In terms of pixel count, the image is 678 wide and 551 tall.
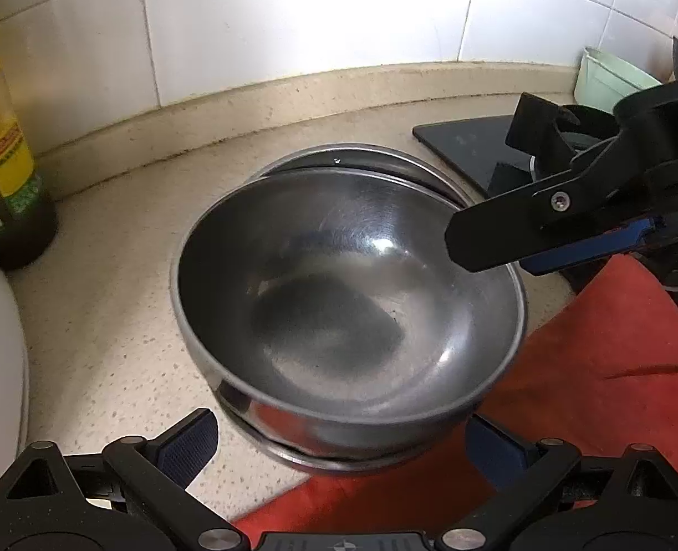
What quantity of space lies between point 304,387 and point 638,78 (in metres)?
0.656

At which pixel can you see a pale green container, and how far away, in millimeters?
[612,77], 389 millimeters

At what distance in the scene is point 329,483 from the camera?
163 mm

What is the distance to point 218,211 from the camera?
127 mm

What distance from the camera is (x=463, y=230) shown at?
0.349 ft

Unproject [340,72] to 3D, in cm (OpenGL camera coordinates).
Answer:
(0.1, 19.2, -36.1)

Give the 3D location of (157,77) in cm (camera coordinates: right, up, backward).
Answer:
(-14.3, 16.1, -28.4)

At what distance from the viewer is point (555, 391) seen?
19.5cm

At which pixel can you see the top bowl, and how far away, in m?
[346,307], 0.144 m

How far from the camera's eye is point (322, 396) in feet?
0.423

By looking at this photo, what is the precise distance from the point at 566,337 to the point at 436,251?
5.22 inches

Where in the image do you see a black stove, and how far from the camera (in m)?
[468,141], 0.362 m

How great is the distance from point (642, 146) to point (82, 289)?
28.1cm

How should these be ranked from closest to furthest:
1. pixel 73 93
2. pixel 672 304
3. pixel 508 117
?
pixel 672 304
pixel 73 93
pixel 508 117

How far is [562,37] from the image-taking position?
458 mm

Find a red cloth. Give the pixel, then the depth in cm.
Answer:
(623, 390), 19.3 cm

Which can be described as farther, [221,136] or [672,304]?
[221,136]

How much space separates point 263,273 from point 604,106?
514 millimetres

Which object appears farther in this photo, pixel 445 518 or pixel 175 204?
pixel 175 204

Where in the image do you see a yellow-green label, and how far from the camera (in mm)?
[10,161], 195 mm

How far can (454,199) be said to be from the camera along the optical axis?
5.49 inches

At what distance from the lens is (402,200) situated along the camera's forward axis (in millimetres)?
143
